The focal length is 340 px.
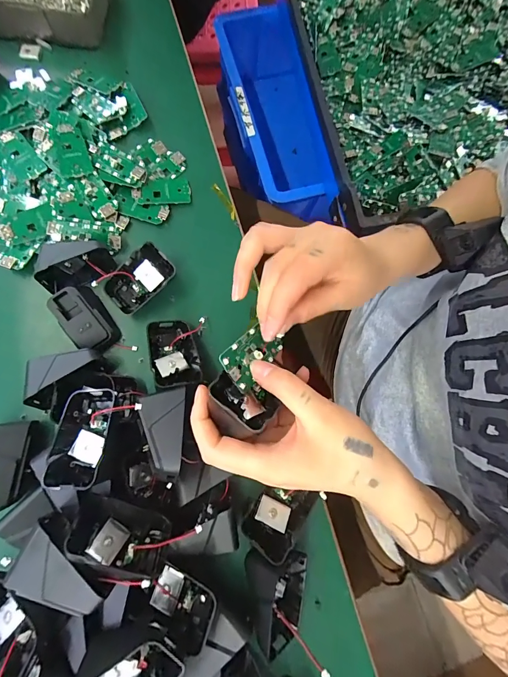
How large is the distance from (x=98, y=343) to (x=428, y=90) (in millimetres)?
602

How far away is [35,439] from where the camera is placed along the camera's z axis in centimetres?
29.1

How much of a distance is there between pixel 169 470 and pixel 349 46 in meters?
0.646

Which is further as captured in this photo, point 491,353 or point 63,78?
point 63,78

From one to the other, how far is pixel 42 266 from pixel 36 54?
306mm

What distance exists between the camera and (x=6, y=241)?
315 mm

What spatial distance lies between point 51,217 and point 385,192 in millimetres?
408

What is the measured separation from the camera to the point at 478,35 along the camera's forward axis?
50.5cm

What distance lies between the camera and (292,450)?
231 mm

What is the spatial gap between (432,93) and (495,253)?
0.414 metres

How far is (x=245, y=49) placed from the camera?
60.8 centimetres

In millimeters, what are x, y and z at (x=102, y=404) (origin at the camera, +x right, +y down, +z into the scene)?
(-128, 53, 282)

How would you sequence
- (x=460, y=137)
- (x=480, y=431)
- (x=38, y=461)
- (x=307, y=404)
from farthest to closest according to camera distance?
(x=460, y=137) > (x=38, y=461) > (x=480, y=431) > (x=307, y=404)

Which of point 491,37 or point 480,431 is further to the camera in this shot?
point 491,37

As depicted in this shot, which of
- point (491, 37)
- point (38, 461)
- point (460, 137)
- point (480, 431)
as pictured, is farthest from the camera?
point (491, 37)

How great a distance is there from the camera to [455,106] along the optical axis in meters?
0.470

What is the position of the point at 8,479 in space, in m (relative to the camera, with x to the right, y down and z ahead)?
(-0.200, 0.111, 0.277)

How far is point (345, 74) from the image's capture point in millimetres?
486

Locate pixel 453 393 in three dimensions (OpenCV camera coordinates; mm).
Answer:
(158, 41, 287)

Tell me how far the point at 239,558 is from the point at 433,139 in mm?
550

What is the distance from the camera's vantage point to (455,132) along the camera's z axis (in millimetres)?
456

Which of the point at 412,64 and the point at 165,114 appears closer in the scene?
the point at 165,114

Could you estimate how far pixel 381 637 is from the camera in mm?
1039
